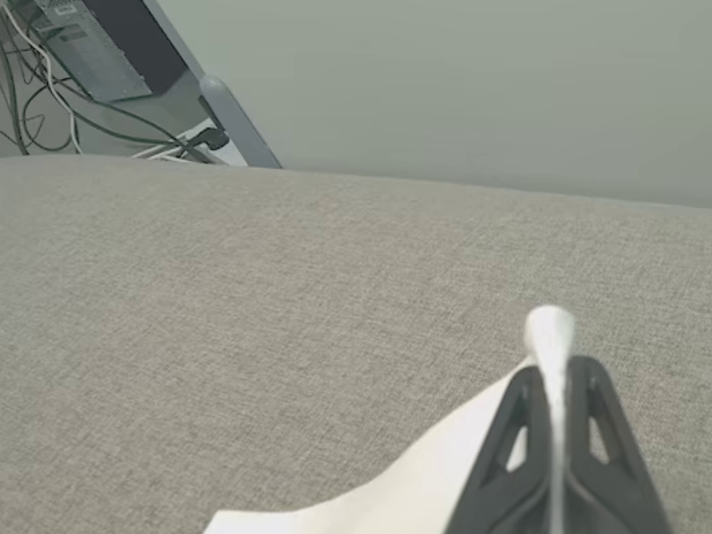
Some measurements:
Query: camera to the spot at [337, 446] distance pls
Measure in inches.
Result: 8.3 in
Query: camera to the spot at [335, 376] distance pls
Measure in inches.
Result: 9.4 in
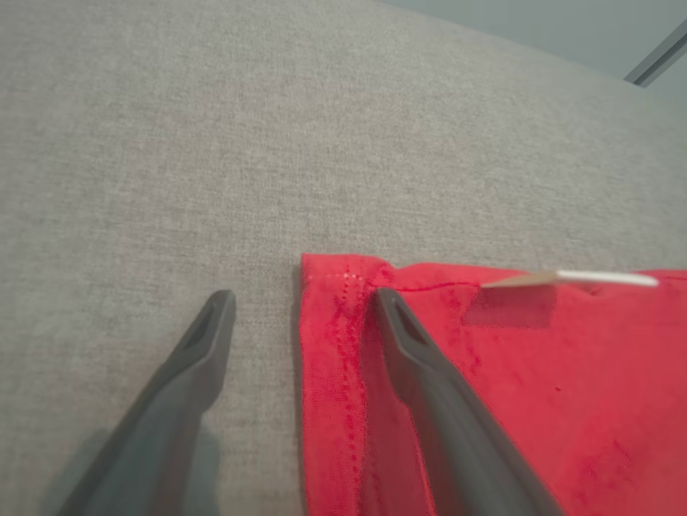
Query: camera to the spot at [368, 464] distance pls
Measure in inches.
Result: 3.5 in
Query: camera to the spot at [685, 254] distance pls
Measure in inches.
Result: 7.8 in
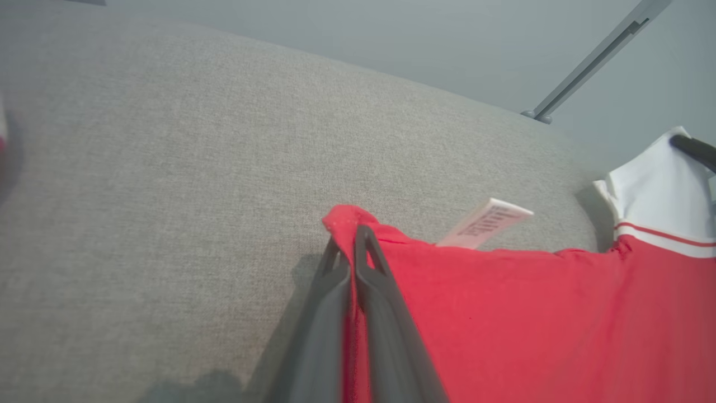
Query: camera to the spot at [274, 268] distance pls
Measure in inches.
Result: 5.1 in
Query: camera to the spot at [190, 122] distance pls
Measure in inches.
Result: 6.3 in
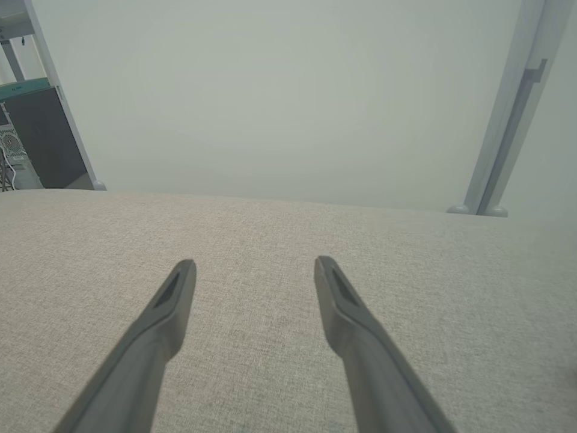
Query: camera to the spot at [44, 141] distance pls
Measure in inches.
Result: 53.2 in
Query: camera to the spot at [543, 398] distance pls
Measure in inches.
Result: 6.5 in
